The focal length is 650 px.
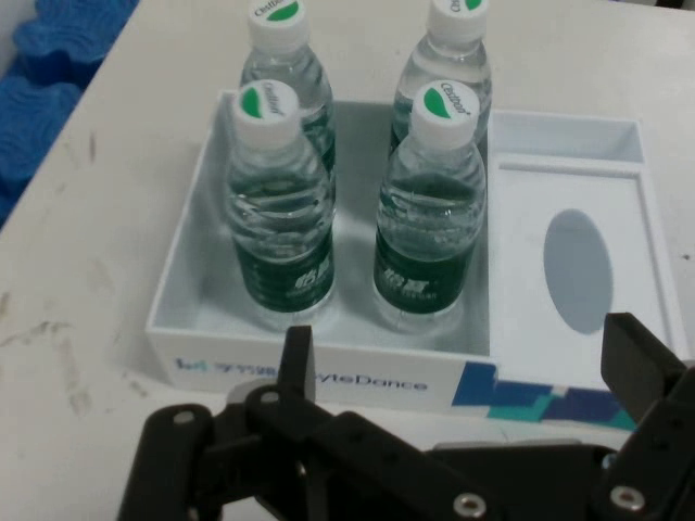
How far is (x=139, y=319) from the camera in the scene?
1.392ft

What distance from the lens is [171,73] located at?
22.83 inches

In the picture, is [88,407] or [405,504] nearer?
[405,504]

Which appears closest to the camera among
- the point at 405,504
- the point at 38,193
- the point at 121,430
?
the point at 405,504

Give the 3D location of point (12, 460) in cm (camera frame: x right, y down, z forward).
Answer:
(-18.6, 11.2, 36.7)

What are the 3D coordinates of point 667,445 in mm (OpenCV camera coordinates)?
(52, 30, 108)

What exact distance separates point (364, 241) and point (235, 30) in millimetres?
278

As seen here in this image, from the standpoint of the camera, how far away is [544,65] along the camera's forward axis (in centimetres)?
57.5

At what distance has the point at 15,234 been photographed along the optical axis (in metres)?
0.464

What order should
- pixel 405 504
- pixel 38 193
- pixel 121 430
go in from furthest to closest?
pixel 38 193, pixel 121 430, pixel 405 504

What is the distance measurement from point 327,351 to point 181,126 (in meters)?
0.279

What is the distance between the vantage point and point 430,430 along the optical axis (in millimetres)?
377

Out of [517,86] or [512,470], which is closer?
[512,470]

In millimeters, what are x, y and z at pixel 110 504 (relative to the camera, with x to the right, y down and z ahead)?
(-127, 131, 354)

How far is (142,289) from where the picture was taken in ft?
1.439

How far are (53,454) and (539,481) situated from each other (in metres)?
0.335

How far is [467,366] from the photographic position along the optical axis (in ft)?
1.099

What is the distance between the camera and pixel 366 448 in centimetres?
11.0

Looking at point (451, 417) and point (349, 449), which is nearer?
point (349, 449)

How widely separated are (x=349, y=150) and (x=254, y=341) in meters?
0.194

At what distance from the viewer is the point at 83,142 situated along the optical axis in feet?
1.719

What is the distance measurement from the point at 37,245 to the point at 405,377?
0.278 metres

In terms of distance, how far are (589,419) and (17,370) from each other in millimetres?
335
